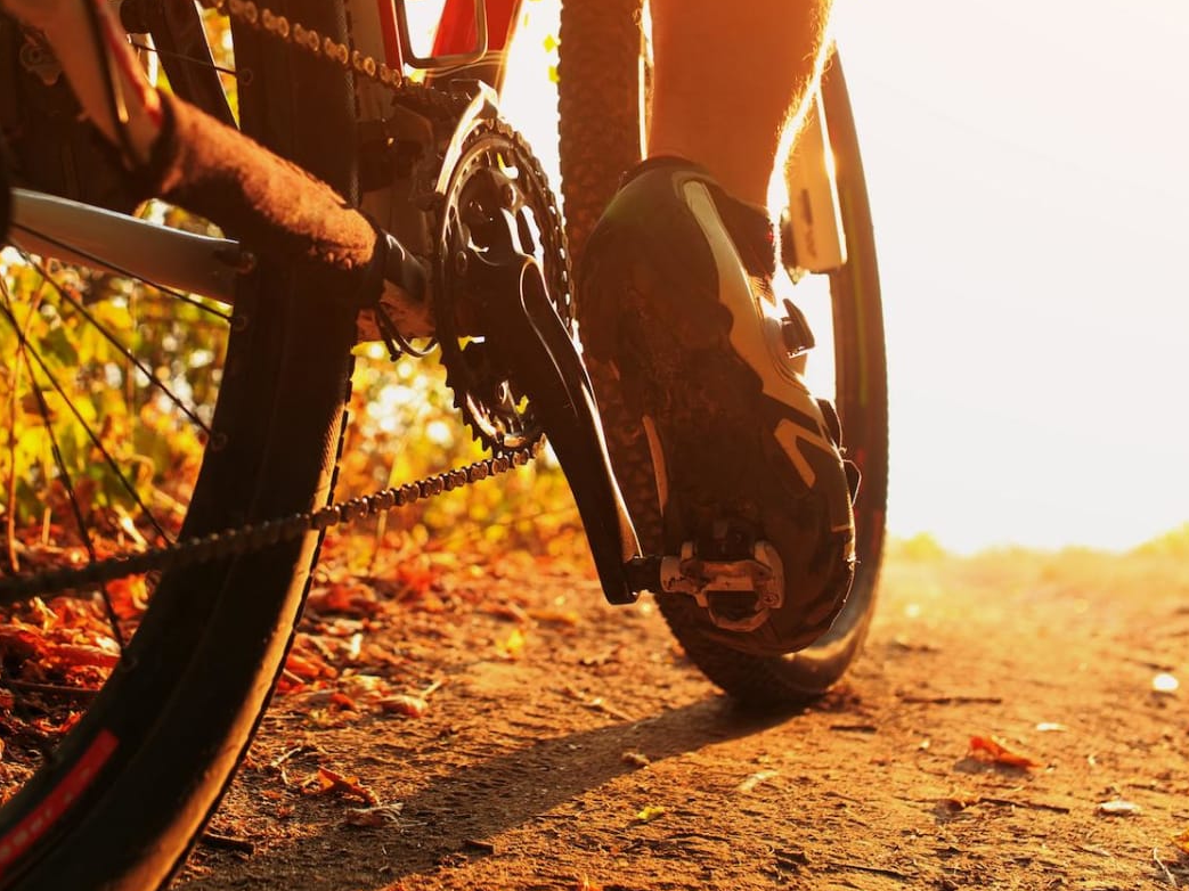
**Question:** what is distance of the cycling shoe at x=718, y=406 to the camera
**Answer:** Seen from the camera, the cycling shoe at x=718, y=406 lies at a depth of 923 millimeters.

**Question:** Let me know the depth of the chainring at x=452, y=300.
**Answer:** The z-distance from the camera to the chainring at x=452, y=300 is 893 millimeters.

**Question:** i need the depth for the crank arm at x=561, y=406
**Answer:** The distance from the camera to the crank arm at x=561, y=406 comes out to 911 millimeters.

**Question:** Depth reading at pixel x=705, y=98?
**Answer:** In this image, the depth of pixel x=705, y=98 is roughly 952 millimeters.

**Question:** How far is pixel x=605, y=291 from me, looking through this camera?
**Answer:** From the lens, pixel x=605, y=291 is about 931 millimeters away.

